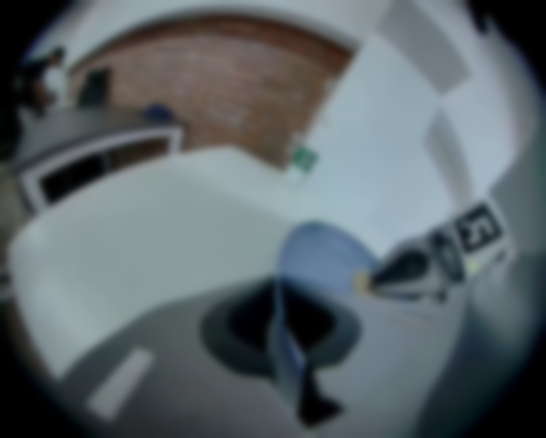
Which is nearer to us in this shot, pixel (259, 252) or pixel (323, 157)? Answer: pixel (259, 252)
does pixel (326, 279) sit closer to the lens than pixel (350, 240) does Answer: yes
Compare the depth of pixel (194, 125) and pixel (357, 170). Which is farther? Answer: pixel (194, 125)
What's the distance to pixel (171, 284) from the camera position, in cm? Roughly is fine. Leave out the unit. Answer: 8
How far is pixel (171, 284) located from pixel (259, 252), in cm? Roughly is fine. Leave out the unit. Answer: 10
